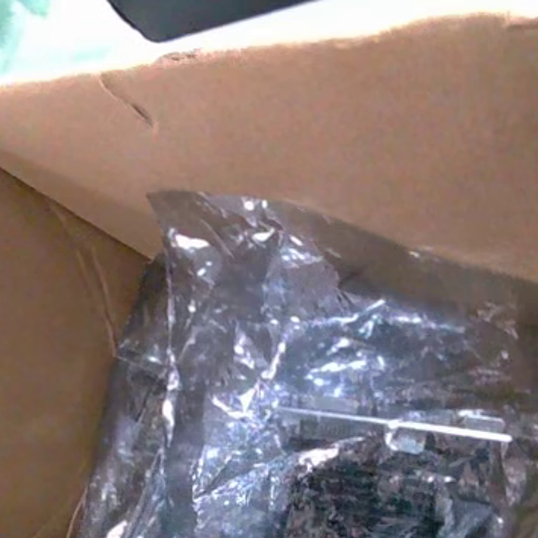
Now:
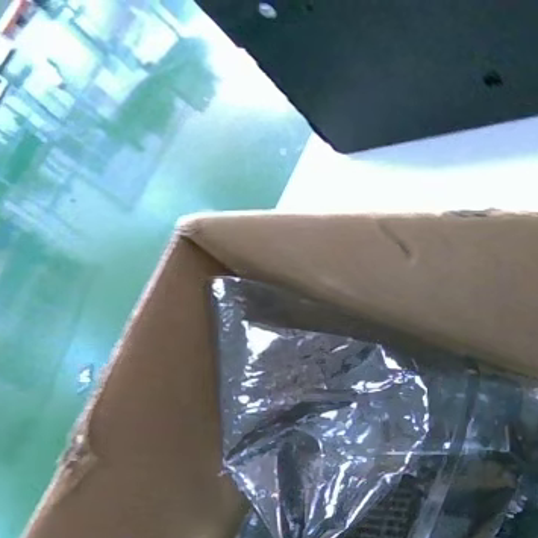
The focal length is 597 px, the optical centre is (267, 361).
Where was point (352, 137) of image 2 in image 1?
[160, 20]
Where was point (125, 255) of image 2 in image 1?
out of view
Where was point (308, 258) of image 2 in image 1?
[59, 137]
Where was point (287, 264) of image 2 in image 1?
[44, 149]
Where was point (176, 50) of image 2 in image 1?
out of view
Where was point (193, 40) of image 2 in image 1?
out of view
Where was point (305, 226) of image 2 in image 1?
[36, 94]
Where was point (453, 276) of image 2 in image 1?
[199, 142]
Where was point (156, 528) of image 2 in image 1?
out of view
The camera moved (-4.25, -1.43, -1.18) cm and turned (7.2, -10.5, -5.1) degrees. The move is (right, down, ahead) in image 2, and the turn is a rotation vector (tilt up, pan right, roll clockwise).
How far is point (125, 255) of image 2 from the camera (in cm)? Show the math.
Match in image 1: out of view, so can't triangulate
Estimated depth ~ 252.5 cm
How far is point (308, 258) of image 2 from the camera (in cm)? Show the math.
Match in image 1: (59, 137)
Lens distortion: small
With the camera's turn undone = (59, 137) rotated by (-7.2, 10.5, 5.1) degrees = (197, 215)
Shift in x = 197 - 308 = -111 px
Pixels from centre = 197 - 267 = -70 px
Depth = (focal length * move right - pixels from centre * move ahead) / shift = (597 * (-4.25) - (-70) * (-1.18)) / (-111) = (-2537.25 - 82.6) / (-111) = -2619.85 / (-111) = 23.6 cm
